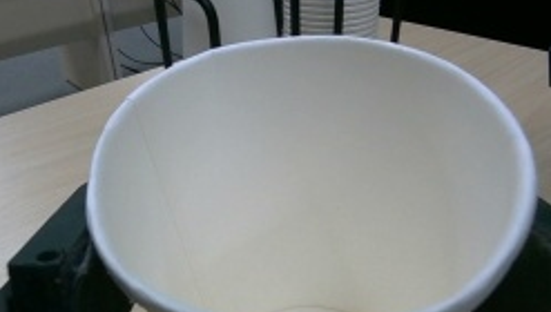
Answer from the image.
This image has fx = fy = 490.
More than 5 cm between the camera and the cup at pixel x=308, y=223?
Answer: Yes
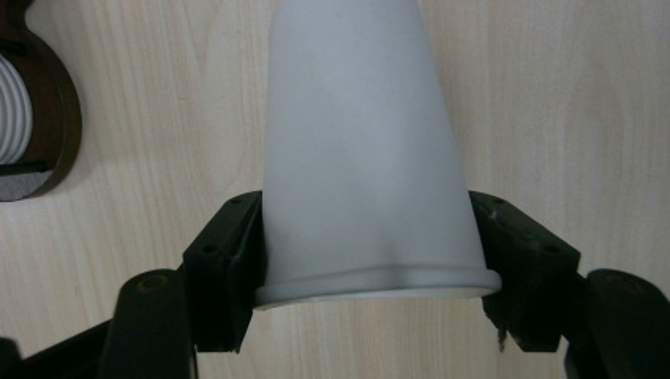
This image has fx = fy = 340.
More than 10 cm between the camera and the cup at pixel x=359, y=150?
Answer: No
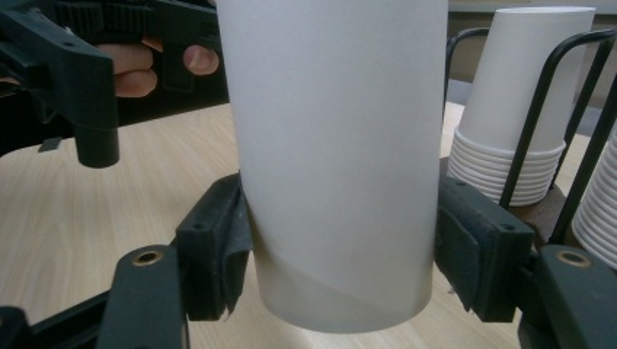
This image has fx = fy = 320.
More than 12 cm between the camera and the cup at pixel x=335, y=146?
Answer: No
